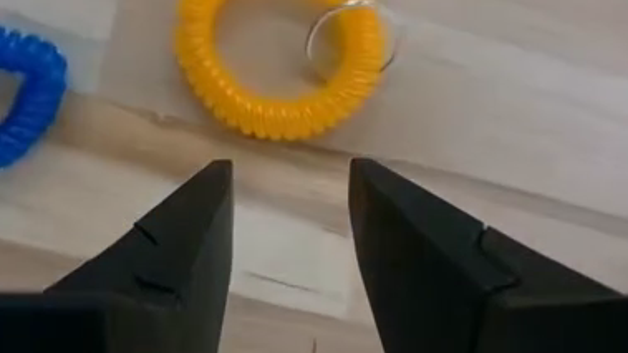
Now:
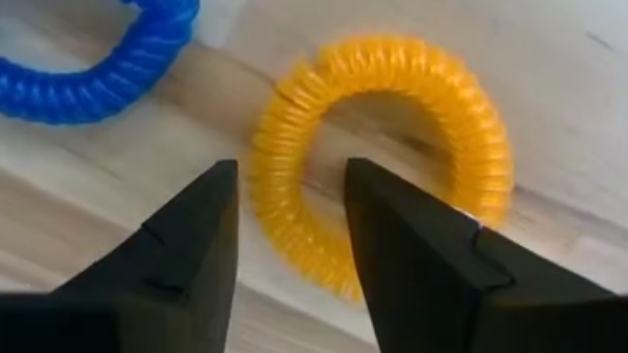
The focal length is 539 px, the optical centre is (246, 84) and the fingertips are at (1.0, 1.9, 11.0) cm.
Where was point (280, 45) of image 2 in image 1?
[138, 82]
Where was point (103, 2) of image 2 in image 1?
out of view
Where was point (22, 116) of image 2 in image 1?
out of view
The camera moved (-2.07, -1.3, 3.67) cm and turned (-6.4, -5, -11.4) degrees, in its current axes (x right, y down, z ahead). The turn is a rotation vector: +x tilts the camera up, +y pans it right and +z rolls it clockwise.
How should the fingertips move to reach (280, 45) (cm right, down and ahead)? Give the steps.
In image 1: (138, 82)
Lens distortion: small
Without the rotation = (138, 82) rotated by (6.4, 5, 11.4) degrees = (194, 6)
Parallax in x = 194 − 280 = -86 px
Pixels from centre = 194 − 246 = -52 px
Depth = (focal length × move right − pixels from centre × move ahead) ÷ parallax = (539 × (-2.07) − (-52) × 3.67) ÷ (-86) = (-1115.73 − (-190.84)) ÷ (-86) = -924.89 ÷ (-86) = 10.8 cm
Right of the camera = (x − centre x) × depth ÷ focal length = (280 − 246) × 10.8 ÷ 539 = 0.7 cm
Down from the camera = (y − centre y) × depth ÷ focal length = (45 − 84) × 10.8 ÷ 539 = -0.8 cm
Offset = (right, down, depth) − fingertips = (0.7, -0.8, 10.8) − (1.0, 1.9, 11.0) = (-0.3, -2.7, -0.2) cm
Between the fingers? no
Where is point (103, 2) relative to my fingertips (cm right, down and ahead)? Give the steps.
In image 1: out of view, so can't triangulate
Depth by eye ≈ 10.4 cm
Right of the camera = (x − centre x) × depth ÷ focal length = (103 − 246) × 10.4 ÷ 539 = -2.8 cm
Down from the camera = (y − centre y) × depth ÷ focal length = (2 − 84) × 10.4 ÷ 539 = -1.6 cm
Offset = (right, down, depth) − fingertips = (-2.8, -1.6, 10.4) − (1.0, 1.9, 11.0) = (-3.8, -3.5, -0.6) cm
Between the fingers? no
